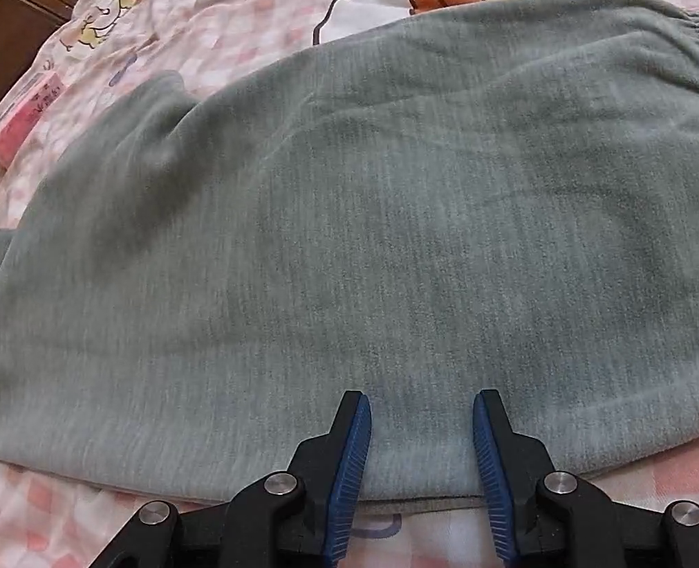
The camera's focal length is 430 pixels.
the spot at pixel (260, 324) depth value	147 mm
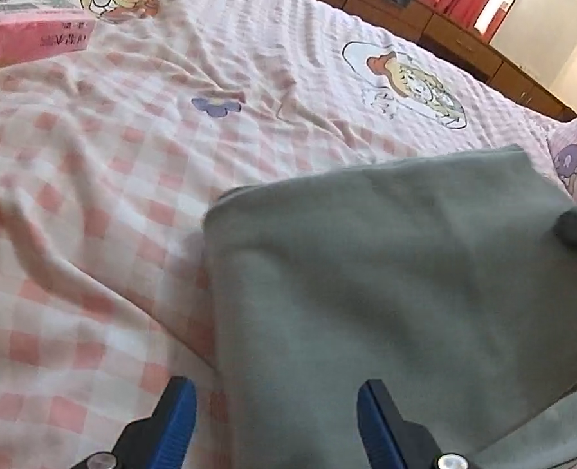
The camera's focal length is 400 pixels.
the spot at pixel (87, 132) depth value	267 mm
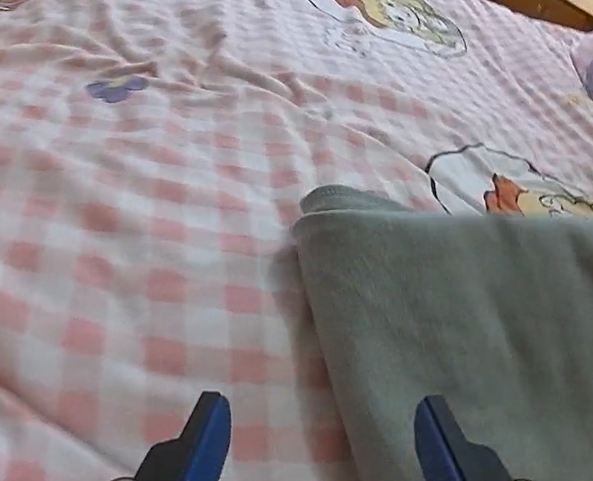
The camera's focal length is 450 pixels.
the spot at pixel (72, 301) depth value	185 mm
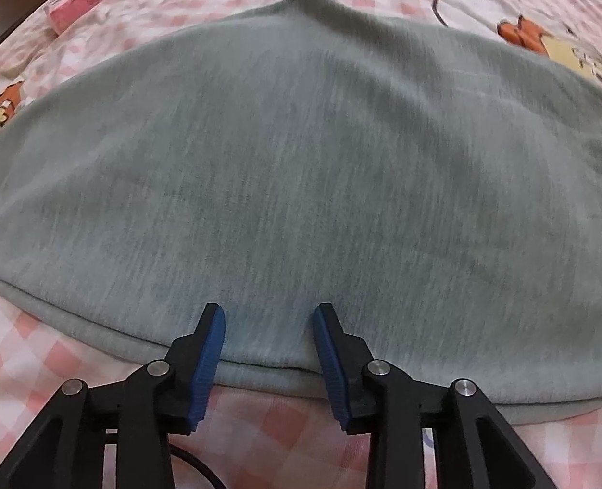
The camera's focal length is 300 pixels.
the spot at pixel (69, 82) depth value	149 mm
